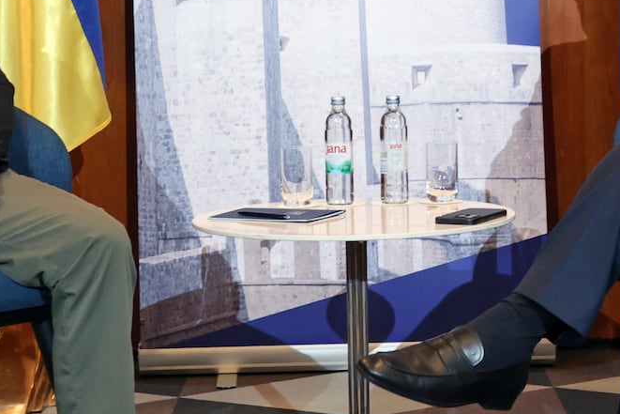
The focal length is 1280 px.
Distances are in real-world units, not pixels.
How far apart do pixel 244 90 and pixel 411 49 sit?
0.48 meters

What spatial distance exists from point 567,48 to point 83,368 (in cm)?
212

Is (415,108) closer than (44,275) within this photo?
No

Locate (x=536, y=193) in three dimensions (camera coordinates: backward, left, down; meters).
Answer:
(-3.61, -0.64, -0.04)

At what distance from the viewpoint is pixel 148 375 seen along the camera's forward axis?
366 centimetres

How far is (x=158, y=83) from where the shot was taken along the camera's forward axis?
358 cm

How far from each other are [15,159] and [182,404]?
0.97 meters

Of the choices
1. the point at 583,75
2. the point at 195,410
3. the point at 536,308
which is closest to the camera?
the point at 536,308

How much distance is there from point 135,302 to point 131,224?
24cm

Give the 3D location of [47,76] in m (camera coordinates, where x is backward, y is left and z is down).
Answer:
(-3.42, 0.70, -0.35)

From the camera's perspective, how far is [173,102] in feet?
11.7

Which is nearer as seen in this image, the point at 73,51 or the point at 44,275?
the point at 44,275

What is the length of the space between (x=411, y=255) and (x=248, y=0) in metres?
0.86

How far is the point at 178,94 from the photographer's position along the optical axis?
3575 millimetres

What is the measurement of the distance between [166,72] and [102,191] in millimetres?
500

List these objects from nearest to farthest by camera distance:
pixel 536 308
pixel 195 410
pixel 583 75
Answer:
pixel 536 308 → pixel 195 410 → pixel 583 75

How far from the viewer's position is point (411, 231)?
91.7 inches

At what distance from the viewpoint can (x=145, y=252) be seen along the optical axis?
3.63m

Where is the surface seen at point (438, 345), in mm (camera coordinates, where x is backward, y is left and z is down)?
(-1977, -199, 214)

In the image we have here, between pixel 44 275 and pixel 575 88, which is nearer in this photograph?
pixel 44 275

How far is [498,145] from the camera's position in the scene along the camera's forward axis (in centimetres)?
358

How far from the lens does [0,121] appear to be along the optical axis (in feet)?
8.28

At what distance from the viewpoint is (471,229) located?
2.37 m
